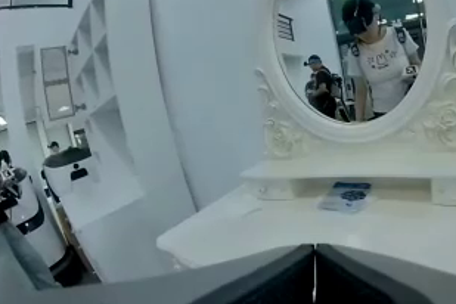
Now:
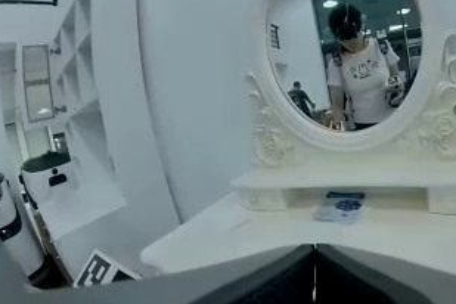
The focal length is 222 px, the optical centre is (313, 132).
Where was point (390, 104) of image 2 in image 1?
[395, 95]
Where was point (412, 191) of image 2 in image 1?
[416, 181]
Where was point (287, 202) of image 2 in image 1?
[295, 192]
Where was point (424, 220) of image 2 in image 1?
[427, 211]
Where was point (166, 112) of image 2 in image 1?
[181, 107]
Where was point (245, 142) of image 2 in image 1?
[256, 134]
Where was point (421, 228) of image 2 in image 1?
[423, 218]
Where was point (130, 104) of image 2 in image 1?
[147, 100]
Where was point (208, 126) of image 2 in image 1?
[221, 119]
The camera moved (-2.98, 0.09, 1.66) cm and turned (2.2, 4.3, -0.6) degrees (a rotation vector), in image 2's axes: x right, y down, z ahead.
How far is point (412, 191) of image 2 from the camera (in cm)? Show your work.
Match in image 1: (416, 181)
Lens distortion: too large to triangulate
Estimated depth: about 56.2 cm
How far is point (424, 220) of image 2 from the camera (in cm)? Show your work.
Match in image 1: (427, 211)
Lens distortion: too large to triangulate
Estimated depth: about 46.0 cm
